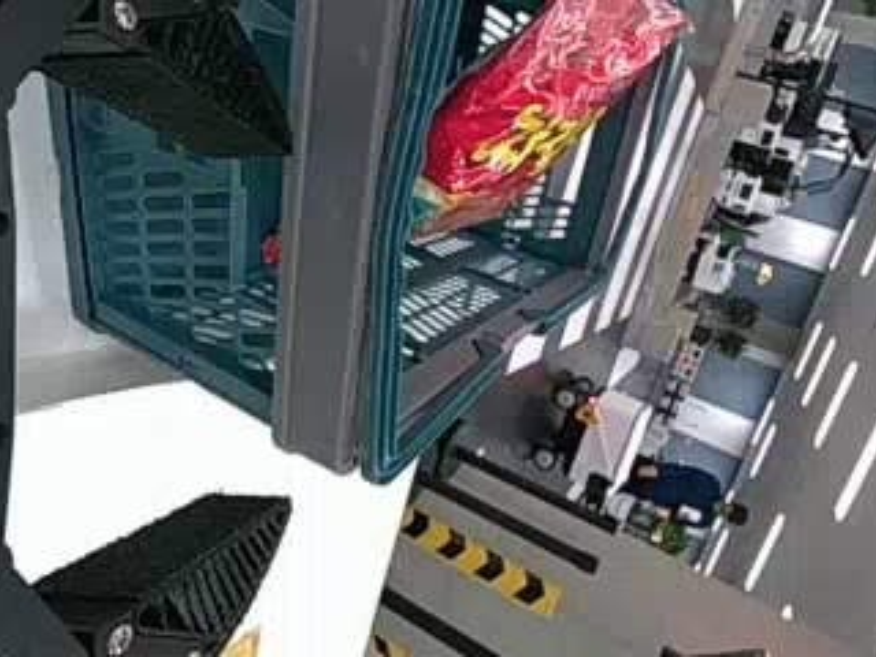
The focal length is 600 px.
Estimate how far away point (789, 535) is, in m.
7.497
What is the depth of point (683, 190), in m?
6.453
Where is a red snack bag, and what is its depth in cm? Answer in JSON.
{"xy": [521, 105], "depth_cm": 27.9}
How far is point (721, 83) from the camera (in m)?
5.728
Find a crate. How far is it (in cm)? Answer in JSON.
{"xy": [171, 212], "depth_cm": 22.1}
